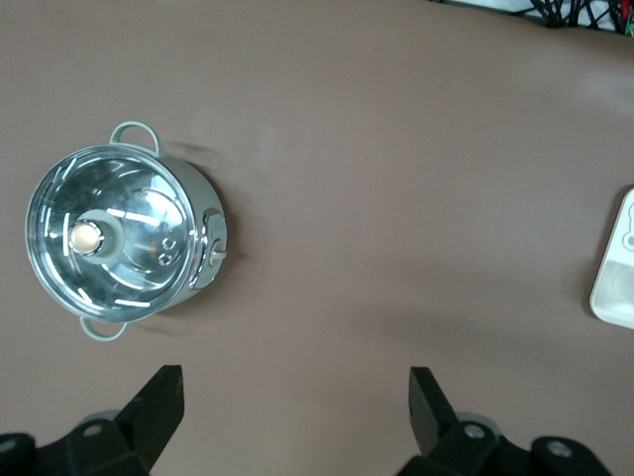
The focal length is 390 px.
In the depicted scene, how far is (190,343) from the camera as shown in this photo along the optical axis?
2.166 ft

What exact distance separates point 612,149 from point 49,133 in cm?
91.9

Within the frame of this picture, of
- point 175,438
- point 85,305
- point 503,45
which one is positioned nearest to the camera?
point 85,305

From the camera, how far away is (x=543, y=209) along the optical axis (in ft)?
1.981

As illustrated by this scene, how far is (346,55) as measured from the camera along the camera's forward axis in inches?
23.89

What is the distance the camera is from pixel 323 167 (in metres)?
0.622

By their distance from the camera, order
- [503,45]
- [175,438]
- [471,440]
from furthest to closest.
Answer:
[175,438] → [503,45] → [471,440]

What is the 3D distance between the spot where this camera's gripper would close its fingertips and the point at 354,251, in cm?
47.2

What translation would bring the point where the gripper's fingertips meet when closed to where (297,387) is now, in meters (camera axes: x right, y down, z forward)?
(-0.028, 0.184, 0.489)

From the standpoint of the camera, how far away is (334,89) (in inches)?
24.09

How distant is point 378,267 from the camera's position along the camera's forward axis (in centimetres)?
62.8

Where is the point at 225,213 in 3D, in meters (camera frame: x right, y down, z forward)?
(-0.158, -0.048, 0.639)

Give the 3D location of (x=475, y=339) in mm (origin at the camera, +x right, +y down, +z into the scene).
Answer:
(254, 159, 626)

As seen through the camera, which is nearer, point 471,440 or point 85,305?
point 471,440

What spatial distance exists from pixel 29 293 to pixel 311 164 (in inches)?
21.60

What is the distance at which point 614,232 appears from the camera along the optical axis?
594mm

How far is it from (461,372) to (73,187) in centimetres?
65.6

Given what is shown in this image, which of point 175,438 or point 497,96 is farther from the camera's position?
point 175,438

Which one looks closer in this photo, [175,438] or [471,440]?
[471,440]

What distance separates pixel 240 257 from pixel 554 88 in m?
0.564

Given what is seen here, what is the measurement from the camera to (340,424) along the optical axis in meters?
0.652

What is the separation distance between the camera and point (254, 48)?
61.6 centimetres

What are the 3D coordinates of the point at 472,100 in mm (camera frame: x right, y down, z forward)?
(238, -222, 599)

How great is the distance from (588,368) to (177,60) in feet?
2.746

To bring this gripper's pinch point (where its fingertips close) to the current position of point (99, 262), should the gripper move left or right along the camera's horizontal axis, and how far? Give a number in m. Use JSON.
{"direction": "left", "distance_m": 0.269}

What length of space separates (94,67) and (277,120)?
0.322 meters

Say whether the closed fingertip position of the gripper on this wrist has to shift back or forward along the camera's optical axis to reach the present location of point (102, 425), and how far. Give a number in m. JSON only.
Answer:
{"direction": "back", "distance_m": 0.054}
